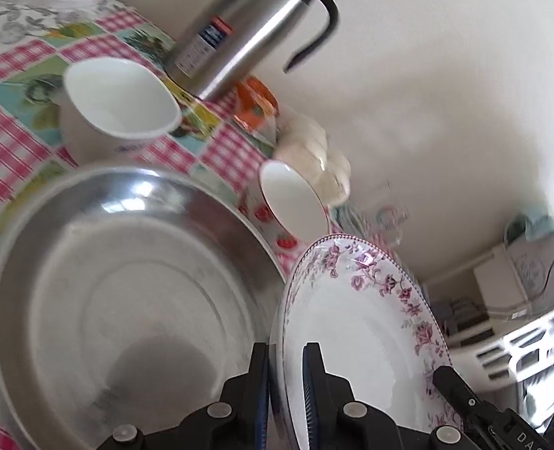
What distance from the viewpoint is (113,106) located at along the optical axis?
0.276 metres

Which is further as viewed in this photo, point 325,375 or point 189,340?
point 189,340

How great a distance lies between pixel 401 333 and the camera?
206 mm

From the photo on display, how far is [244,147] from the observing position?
1.464 feet

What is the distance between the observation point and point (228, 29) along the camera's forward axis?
0.354 m

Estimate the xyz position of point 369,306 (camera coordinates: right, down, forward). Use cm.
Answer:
(6.6, 5.6, 20.3)

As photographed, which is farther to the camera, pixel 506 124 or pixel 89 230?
pixel 506 124

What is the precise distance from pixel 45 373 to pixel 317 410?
14.4 centimetres

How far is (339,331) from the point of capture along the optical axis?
0.581 feet

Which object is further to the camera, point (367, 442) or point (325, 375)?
point (325, 375)

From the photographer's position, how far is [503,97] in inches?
19.17

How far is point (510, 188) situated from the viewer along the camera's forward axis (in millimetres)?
617

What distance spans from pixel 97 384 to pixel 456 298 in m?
0.987

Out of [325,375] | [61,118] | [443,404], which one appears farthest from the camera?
[61,118]

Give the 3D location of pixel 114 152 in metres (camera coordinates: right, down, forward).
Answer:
(-0.132, -0.064, 0.221)

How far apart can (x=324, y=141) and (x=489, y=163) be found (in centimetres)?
42.5

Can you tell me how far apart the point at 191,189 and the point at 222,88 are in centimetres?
28.0

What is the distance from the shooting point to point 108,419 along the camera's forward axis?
0.126m

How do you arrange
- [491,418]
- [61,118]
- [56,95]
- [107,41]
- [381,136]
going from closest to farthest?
[491,418] < [61,118] < [56,95] < [107,41] < [381,136]

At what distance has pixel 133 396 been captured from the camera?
14.6 cm

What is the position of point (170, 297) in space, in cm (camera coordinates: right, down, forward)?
(-7.7, 5.0, 20.6)

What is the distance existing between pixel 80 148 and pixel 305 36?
0.457m

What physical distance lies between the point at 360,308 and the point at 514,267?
2.308ft
